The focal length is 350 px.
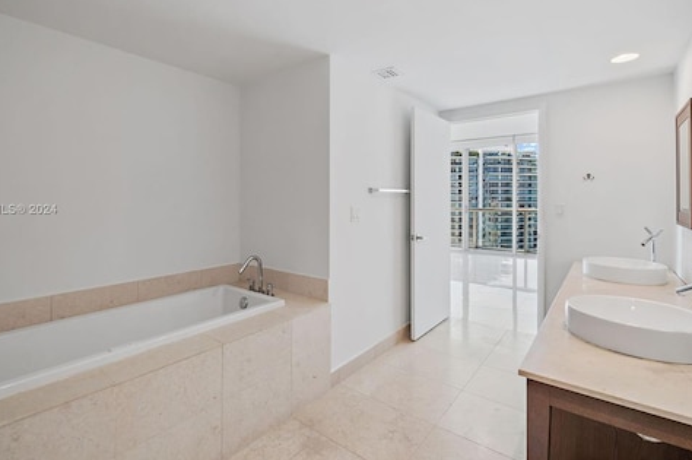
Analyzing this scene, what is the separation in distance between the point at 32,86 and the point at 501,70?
302 cm

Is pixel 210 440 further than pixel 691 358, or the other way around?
pixel 210 440

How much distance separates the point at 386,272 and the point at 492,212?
12.7 ft

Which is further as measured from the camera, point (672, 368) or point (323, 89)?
point (323, 89)

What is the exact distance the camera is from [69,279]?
2020 millimetres

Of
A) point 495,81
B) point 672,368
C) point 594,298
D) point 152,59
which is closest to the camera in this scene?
point 672,368

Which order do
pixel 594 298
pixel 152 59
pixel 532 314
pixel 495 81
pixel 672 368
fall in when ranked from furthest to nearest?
pixel 532 314, pixel 495 81, pixel 152 59, pixel 594 298, pixel 672 368

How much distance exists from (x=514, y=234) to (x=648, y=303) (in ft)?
15.1

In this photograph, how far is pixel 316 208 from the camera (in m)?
2.39

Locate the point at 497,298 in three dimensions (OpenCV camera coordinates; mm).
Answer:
(1900, 844, 4508)

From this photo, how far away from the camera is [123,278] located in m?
2.26

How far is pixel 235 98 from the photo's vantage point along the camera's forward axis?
9.32 ft

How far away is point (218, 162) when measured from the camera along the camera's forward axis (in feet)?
9.05

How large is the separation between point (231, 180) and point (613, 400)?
2663 millimetres

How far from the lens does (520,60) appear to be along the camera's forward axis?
2.38 meters

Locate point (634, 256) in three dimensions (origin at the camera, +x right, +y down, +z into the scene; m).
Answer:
(2.34, 0.20, 2.91)

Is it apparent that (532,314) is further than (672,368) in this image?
Yes

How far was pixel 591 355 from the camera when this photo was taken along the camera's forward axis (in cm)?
124

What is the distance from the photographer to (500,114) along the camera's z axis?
3.45m

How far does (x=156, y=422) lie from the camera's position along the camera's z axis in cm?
151

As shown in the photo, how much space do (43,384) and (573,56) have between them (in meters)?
3.37

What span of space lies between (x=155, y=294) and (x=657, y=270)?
3.18 m

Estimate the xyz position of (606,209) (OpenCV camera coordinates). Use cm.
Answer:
(219, -19, 298)
